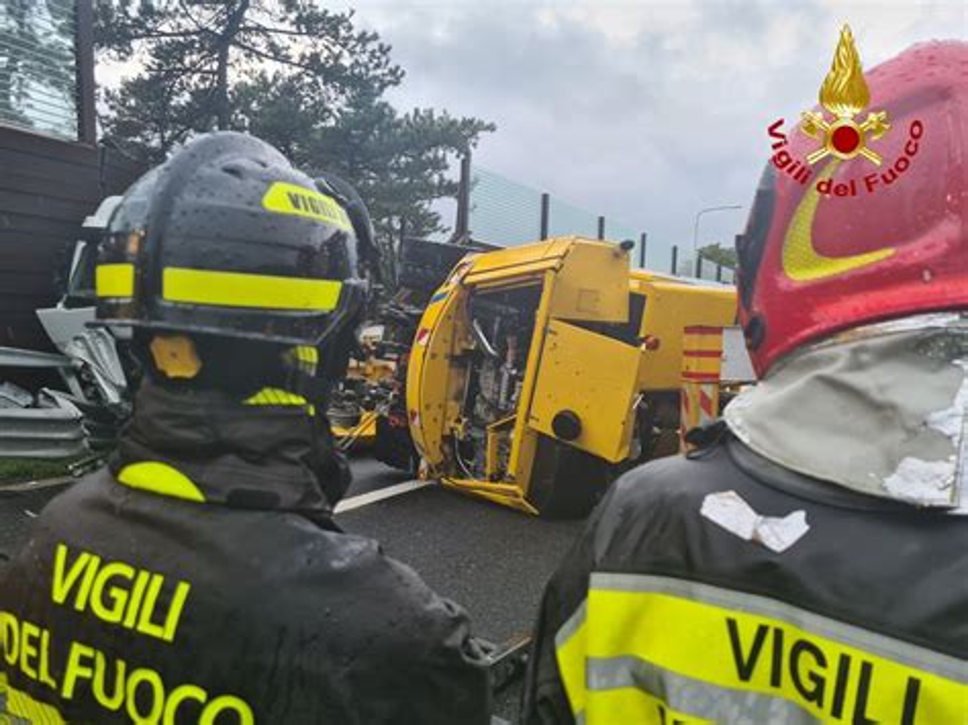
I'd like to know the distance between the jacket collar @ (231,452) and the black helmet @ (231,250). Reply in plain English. Estimated: 21.1 cm.
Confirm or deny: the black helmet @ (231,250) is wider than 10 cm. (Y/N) Y
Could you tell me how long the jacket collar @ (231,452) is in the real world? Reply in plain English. It's 21.3 cm long.
